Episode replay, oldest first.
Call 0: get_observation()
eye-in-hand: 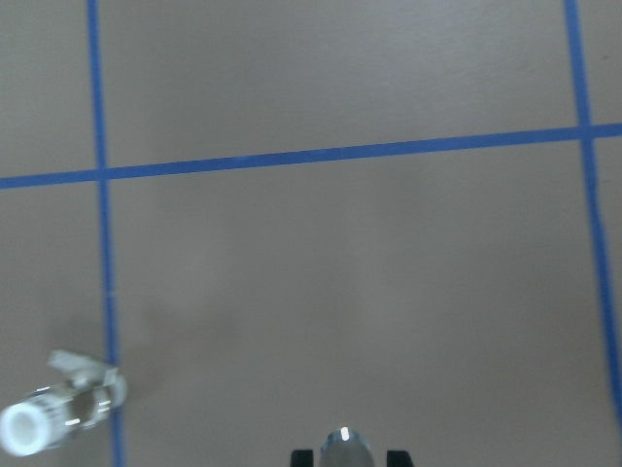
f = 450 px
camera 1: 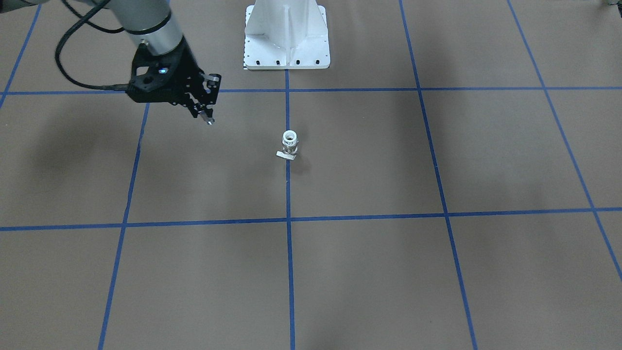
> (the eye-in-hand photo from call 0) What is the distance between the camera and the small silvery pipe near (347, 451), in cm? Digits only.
16.7
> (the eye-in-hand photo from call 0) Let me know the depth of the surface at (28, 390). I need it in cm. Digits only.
38.0
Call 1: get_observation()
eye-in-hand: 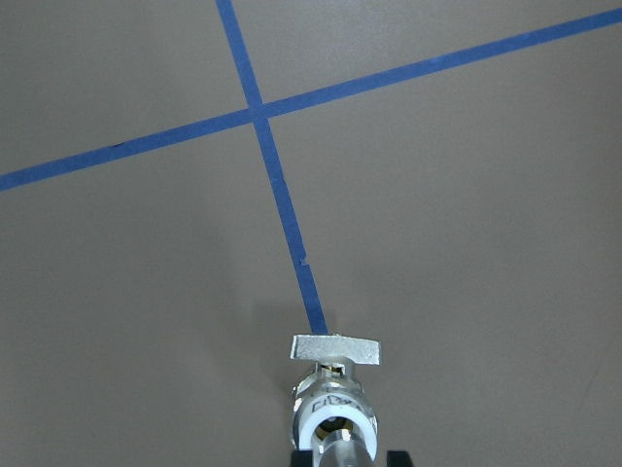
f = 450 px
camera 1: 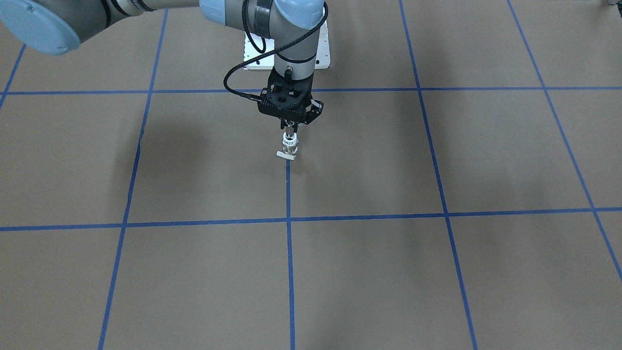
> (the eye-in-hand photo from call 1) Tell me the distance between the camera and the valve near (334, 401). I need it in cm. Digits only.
20.4
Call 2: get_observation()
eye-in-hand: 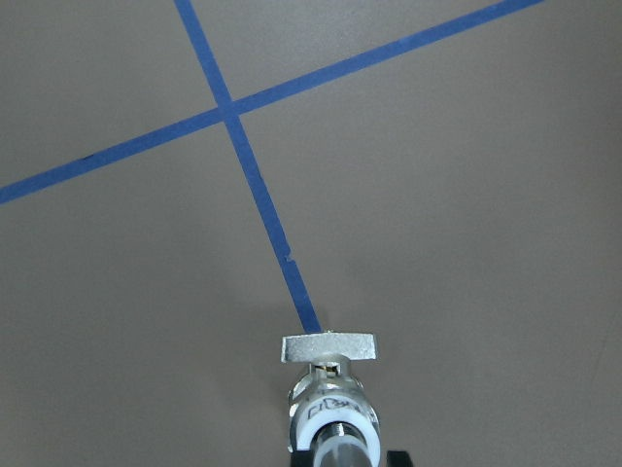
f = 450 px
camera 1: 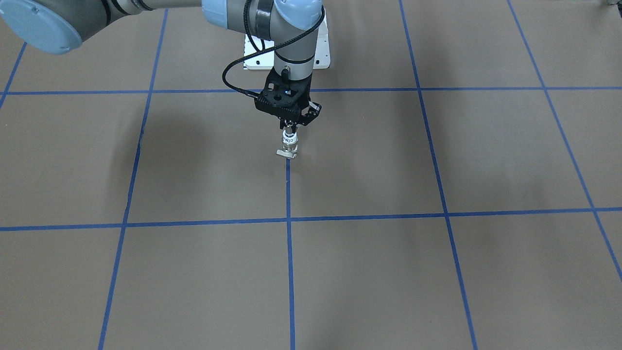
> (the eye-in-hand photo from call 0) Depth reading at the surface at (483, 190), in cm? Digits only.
34.1
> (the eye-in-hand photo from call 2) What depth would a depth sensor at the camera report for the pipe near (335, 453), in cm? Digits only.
15.6
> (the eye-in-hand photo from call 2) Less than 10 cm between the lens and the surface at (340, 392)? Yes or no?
no
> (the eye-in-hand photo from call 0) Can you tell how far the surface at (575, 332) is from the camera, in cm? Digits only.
32.5
